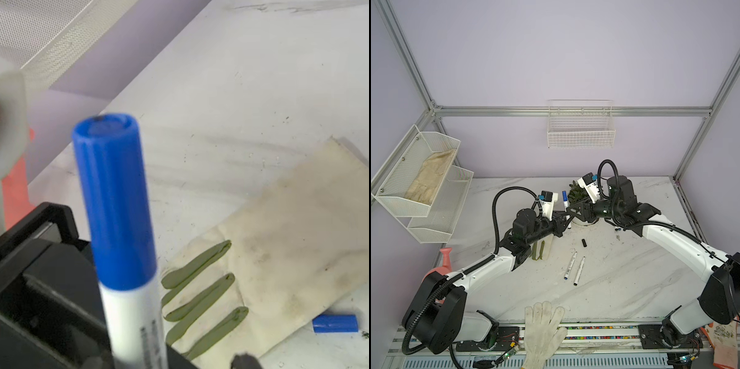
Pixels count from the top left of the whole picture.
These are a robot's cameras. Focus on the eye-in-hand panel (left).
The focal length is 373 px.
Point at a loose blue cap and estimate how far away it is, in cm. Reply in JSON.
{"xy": [335, 323], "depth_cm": 30.6}
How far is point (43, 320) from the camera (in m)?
0.125
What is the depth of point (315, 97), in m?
0.448
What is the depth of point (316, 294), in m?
0.319
